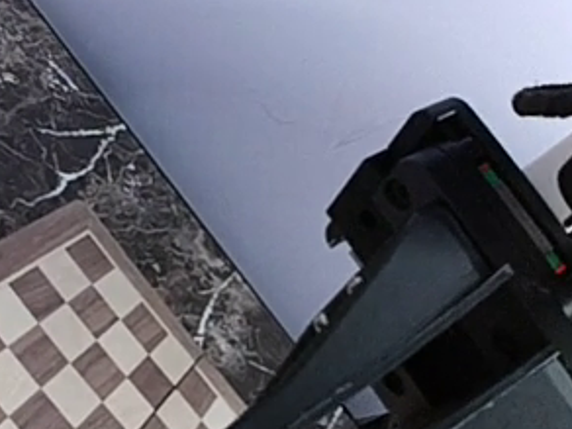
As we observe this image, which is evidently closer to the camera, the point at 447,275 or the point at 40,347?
the point at 447,275

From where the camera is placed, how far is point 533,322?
4.99 inches

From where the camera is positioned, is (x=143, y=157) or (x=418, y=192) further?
(x=143, y=157)

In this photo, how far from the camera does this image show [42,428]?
0.329 metres

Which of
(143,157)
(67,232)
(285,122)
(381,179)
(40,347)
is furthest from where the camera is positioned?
(285,122)

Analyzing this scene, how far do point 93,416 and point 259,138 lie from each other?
1.217ft

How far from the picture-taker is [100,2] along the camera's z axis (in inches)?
26.53

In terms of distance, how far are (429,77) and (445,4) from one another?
69mm

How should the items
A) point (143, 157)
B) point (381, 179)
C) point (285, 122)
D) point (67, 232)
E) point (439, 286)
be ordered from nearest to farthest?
point (439, 286)
point (381, 179)
point (67, 232)
point (143, 157)
point (285, 122)

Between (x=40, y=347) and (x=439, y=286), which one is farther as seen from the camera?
(x=40, y=347)

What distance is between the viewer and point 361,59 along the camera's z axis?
0.622 m

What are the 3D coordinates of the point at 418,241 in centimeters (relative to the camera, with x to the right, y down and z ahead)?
(2.6, 0.5, 13.1)

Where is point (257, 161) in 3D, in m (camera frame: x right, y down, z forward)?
(-0.028, -0.053, 0.676)

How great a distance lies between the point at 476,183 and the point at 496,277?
0.91 inches

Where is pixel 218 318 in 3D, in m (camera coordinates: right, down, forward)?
(-0.057, 0.088, 0.563)

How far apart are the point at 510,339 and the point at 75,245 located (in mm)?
355

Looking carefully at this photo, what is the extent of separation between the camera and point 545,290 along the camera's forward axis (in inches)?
5.20

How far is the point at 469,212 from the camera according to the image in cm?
13.6

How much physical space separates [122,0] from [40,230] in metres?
0.344

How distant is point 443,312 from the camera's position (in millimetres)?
126

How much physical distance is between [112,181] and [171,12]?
0.207m

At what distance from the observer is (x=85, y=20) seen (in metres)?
0.684

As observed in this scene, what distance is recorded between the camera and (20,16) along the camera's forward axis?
0.582 meters
